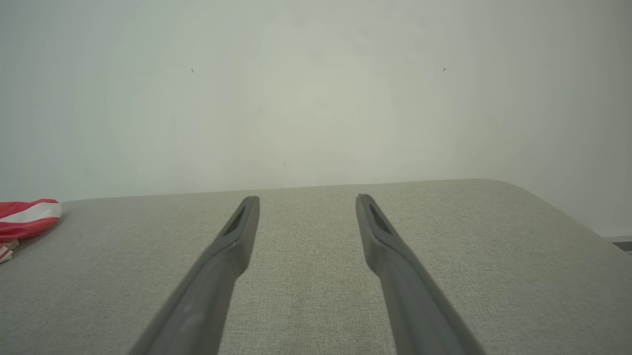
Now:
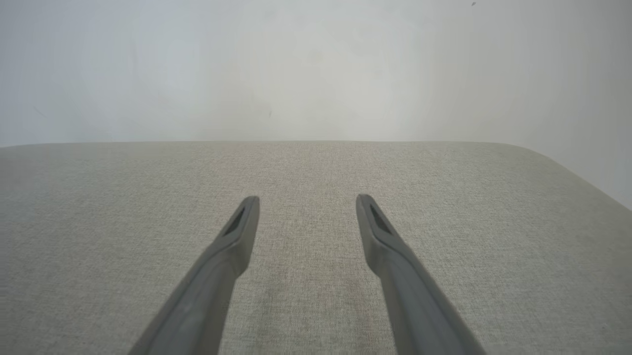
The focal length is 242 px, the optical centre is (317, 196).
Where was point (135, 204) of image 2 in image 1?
[194, 244]
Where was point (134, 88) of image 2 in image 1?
[174, 150]
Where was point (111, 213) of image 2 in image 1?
[178, 252]
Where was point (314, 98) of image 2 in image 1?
[321, 150]
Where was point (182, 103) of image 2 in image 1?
[213, 159]
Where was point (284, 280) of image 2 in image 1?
[309, 292]
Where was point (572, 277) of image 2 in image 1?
[521, 283]
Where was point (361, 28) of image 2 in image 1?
[355, 96]
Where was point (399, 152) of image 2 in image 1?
[393, 193]
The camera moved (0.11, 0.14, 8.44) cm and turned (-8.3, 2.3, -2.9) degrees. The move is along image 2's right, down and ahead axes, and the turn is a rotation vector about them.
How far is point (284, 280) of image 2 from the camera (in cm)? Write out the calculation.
Match in image 1: (309, 292)
Lens distortion: small
Corrected for the turn = (309, 292) rotated by (8.3, -2.3, 2.9) degrees = (296, 253)
Parallax in y = 253 - 280 = -27 px
Pixels from centre = 253 - 196 = 57 px
Depth = (focal length · move down - pixels from centre · move ahead) / parallax = (242 · 0.14 - 57 · 8.44) / (-27) = (33.88 - 481.08) / (-27) = -447.2 / (-27) = 16.6 cm
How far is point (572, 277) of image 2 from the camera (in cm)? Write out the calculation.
Match in image 1: (521, 283)
Lens distortion: too large to triangulate
Depth by eye ≈ 17.0 cm
